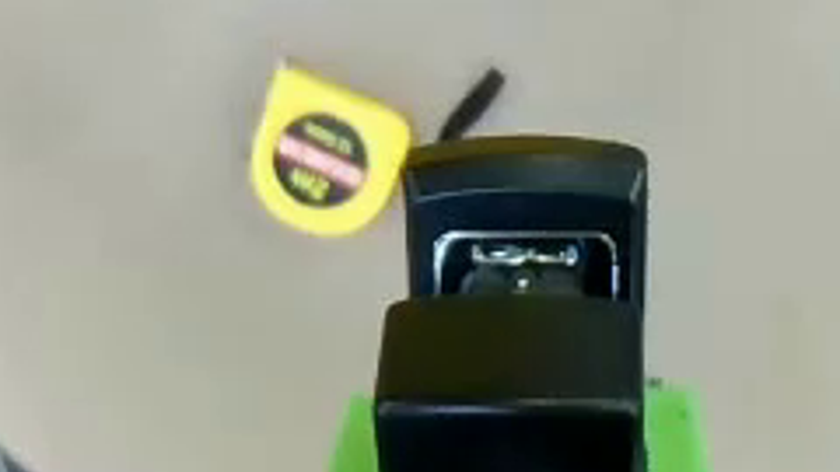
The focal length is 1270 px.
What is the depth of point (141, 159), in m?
0.518
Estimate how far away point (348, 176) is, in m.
0.496
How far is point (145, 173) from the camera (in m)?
0.518
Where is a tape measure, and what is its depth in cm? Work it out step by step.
Pixel: (330, 145)
Opposite edges: (292, 227), (351, 92)
Apparent size = √((351 − 292)² + (227 − 92)²) = 147 px
Physical size ≈ 6.0 cm
Depth = focal length × physical size ÷ apparent size = 1270 × 6.0 ÷ 147 = 51.8 cm
